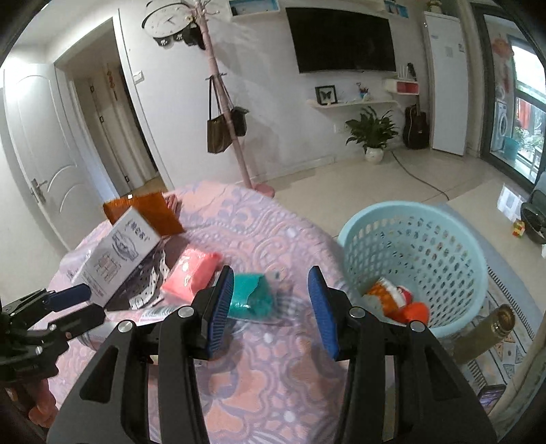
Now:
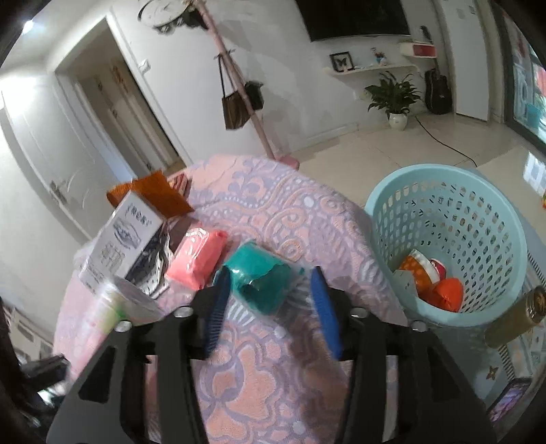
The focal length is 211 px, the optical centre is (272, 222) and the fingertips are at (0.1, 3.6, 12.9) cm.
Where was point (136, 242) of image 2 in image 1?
[133, 255]
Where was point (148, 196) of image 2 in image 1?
[146, 214]
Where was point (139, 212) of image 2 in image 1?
[139, 228]
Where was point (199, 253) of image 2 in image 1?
[196, 270]
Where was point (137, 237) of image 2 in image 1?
[134, 251]
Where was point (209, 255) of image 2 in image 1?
[205, 273]
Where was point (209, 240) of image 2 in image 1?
[205, 260]
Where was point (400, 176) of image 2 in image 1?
[370, 211]
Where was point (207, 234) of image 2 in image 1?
[204, 254]
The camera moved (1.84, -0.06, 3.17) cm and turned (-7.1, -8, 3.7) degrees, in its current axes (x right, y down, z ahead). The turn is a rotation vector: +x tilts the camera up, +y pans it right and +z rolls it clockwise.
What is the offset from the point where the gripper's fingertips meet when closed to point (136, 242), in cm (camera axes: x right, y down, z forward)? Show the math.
In image 1: (133, 255)
Lens distortion: large, but it mostly cancels out here
With the camera's turn undone = (133, 255) rotated by (7.1, 8, -3.7) degrees = (175, 234)
Shift in x = 175 - 136 = 39 px
Pixels from centre = 175 - 272 = -97 px
Depth = (focal length * move right - pixels from centre * move ahead) / shift = (211 * 1.84 - (-97) * 3.17) / 39 = (388.24 - (-307.49)) / 39 = 695.73 / 39 = 17.8 cm
Right of the camera ~ -13.5 cm
Down from the camera ~ 2.0 cm
Offset = (right, down, depth) - fingertips = (-13.5, 2.0, 17.8) - (0.1, 3.6, 12.9) = (-13.6, -1.6, 4.9) cm
Between the fingers? no
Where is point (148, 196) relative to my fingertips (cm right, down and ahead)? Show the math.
In image 1: (146, 214)
Lens distortion: large, but it mostly cancels out here
With the camera's turn undone = (146, 214) rotated by (7.1, 8, -3.7) degrees = (181, 196)
Shift in x = 181 - 148 = 33 px
Pixels from centre = 181 - 272 = -91 px
Depth = (focal length * move right - pixels from centre * move ahead) / shift = (211 * 1.84 - (-91) * 3.17) / 33 = (388.24 - (-288.47)) / 33 = 676.71 / 33 = 20.5 cm
Right of the camera ~ -13.8 cm
Down from the camera ~ -2.9 cm
Offset = (right, down, depth) - fingertips = (-13.8, -2.9, 20.5) - (0.1, 3.6, 12.9) = (-13.9, -6.5, 7.6) cm
Between the fingers? no
